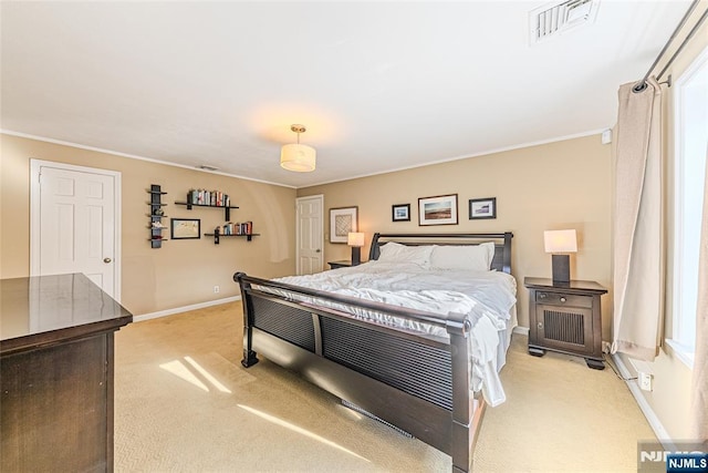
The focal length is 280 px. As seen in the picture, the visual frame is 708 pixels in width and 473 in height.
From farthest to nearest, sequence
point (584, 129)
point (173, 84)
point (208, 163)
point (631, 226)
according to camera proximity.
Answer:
point (208, 163)
point (584, 129)
point (173, 84)
point (631, 226)

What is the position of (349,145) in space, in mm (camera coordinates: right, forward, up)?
(-63, 3574, 1139)

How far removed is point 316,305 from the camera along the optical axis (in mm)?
2100

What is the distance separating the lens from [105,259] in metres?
3.80

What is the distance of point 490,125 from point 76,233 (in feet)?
16.6

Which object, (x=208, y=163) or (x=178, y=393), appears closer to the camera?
(x=178, y=393)

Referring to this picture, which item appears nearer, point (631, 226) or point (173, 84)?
point (631, 226)

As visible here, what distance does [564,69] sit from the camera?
77.5 inches

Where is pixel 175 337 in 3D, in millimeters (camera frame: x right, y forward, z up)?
(-2144, 3416, -1208)

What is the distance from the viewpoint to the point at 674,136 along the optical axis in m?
1.62

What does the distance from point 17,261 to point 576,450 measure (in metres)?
5.38

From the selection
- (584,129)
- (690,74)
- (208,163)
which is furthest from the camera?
(208,163)

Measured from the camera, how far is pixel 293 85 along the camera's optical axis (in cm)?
216

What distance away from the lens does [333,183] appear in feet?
18.8

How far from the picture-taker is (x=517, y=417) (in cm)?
194

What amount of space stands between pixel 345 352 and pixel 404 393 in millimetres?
473

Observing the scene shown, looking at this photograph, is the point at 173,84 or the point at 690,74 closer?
the point at 690,74

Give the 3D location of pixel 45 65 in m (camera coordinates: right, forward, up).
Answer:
(-2.07, 1.91, 1.15)

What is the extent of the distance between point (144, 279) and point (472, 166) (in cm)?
501

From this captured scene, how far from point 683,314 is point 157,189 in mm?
5555

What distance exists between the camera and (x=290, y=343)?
228 centimetres

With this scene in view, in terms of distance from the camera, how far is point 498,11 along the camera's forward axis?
4.80 feet

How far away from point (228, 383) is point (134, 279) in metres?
2.76
